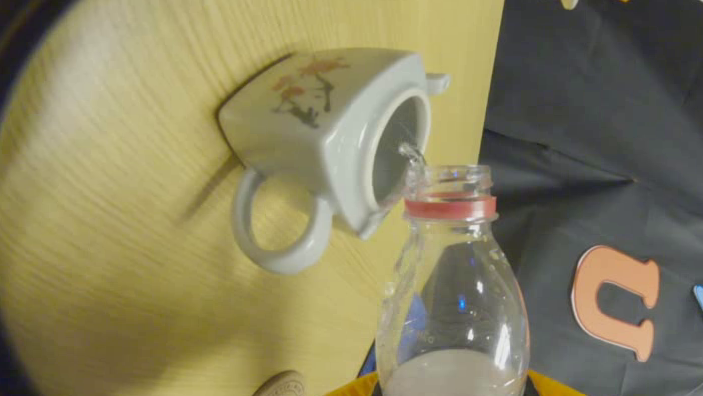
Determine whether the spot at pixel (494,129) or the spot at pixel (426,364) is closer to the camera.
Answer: The spot at pixel (426,364).
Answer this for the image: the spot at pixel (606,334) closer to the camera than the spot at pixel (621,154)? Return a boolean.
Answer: True
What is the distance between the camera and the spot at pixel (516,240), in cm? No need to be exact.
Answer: 71 cm.
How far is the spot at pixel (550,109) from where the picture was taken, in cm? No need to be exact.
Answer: 89 cm.
